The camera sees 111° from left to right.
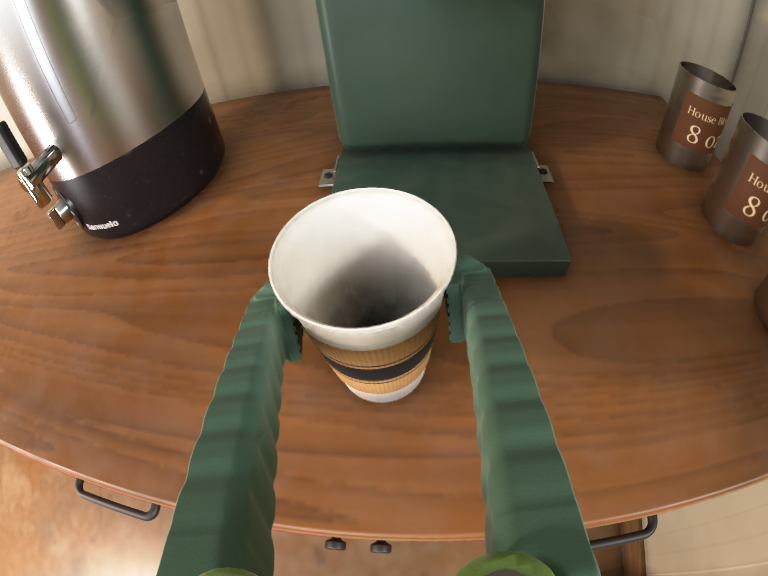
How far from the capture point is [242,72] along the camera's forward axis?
1.825 feet

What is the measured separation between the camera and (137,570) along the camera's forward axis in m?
0.850

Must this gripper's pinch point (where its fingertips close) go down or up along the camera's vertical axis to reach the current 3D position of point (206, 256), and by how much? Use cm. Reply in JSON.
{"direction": "up", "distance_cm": 3.8}

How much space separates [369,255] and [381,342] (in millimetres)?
81

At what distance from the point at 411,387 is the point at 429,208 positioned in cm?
11.4

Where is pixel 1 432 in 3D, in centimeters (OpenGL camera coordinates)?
(-37.2, -14.1, -24.0)

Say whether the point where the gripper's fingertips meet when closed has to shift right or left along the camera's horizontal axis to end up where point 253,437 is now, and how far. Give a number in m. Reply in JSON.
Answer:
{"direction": "left", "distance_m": 0.030}

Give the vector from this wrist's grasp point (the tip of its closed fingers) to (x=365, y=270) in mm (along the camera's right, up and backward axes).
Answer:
(-4, 19, -13)

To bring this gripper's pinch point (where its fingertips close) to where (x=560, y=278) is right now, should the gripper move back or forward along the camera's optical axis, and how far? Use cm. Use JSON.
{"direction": "forward", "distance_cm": 6.5}

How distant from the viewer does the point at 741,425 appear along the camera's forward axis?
19.8 centimetres

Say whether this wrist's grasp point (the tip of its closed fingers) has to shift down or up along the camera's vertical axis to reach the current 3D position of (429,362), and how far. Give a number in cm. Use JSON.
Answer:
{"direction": "down", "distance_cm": 4.3}

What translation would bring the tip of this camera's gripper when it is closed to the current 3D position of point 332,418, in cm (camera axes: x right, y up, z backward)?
(-2.6, -7.7, -1.2)

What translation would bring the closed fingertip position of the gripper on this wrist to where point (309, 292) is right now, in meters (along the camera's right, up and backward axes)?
(-0.035, 0.005, 0.012)

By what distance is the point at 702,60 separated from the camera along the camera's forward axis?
44.6cm

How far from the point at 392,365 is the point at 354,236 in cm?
7.9

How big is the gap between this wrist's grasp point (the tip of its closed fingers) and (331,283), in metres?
0.027

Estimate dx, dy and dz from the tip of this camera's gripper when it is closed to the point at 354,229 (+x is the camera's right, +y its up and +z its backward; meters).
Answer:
(-0.010, 0.041, 0.009)

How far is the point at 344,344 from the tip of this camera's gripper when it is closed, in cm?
6.5

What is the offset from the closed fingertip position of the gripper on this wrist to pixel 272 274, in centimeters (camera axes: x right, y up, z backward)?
(-4.4, 1.4, 5.5)

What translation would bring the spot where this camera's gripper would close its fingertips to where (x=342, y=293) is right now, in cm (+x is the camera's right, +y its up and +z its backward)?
(-1.9, 0.4, -1.7)
